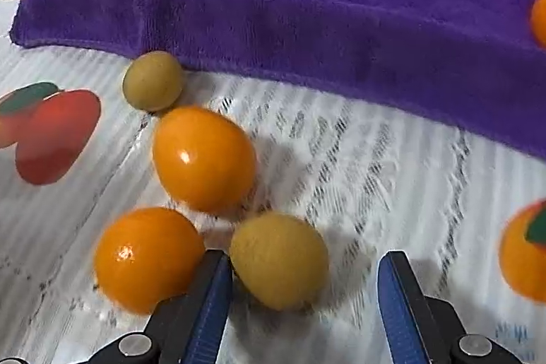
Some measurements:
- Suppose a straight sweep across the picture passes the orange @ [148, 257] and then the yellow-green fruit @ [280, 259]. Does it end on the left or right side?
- right
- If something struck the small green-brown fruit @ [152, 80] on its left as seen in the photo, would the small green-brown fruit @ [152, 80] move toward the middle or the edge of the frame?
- the middle
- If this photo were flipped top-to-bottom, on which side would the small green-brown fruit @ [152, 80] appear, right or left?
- left
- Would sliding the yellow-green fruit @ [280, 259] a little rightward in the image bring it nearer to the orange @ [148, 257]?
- no
